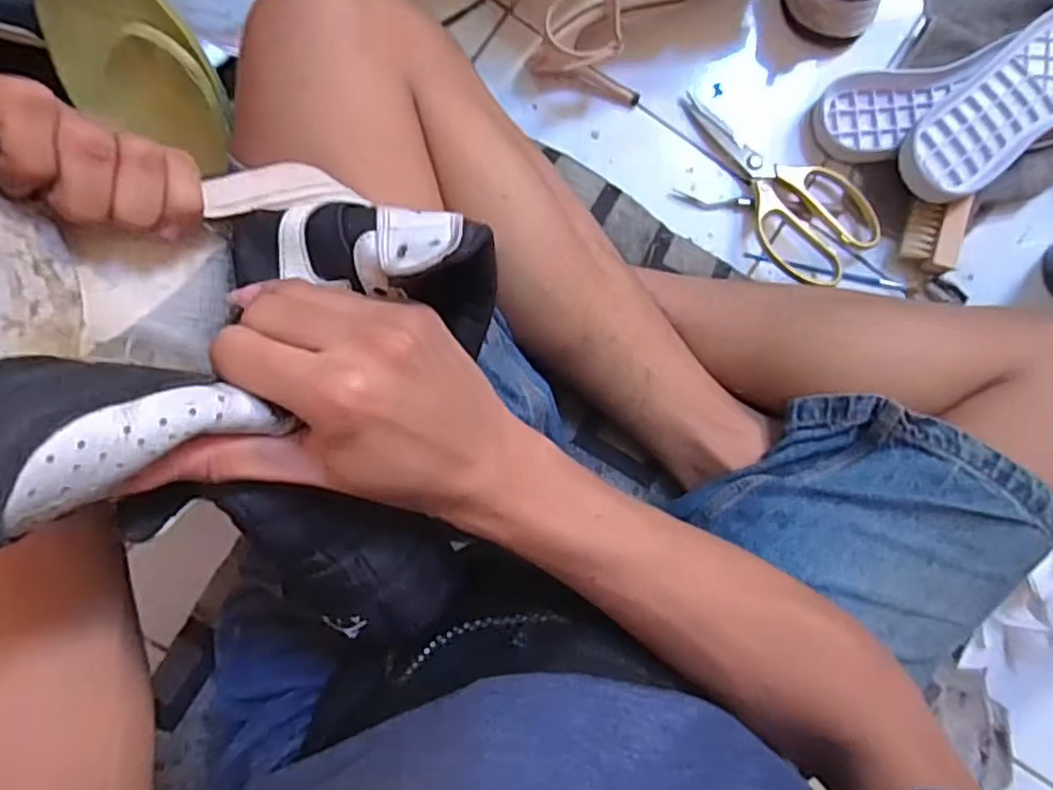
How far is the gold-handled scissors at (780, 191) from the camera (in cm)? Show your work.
Edge pixels: (687, 94), (851, 252)
True size across the view ≈ 19.6 cm
Size in the image = √((851 − 687)² + (252 − 94)²) = 228 px
Focal length ≈ 660 px
Distance from the camera = focal length × true size / size in the image = 660 × 19.6 / 228 = 56.7 cm
